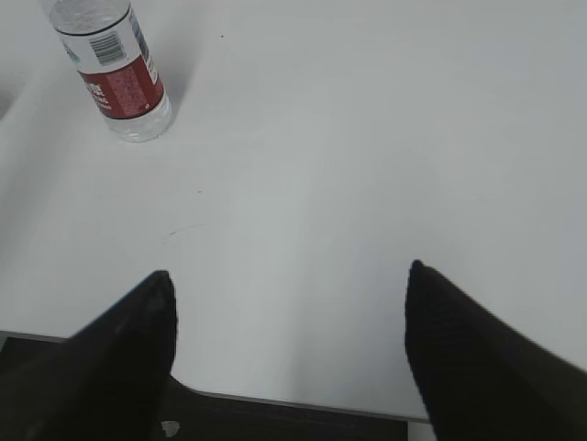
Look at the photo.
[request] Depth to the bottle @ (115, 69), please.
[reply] 363 mm
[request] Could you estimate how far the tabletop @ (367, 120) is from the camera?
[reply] 439 mm
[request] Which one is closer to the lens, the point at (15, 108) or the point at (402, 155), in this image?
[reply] the point at (402, 155)
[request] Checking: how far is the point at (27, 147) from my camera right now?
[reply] 444 mm
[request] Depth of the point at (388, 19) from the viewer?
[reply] 525 mm
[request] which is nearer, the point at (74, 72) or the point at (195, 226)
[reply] the point at (195, 226)
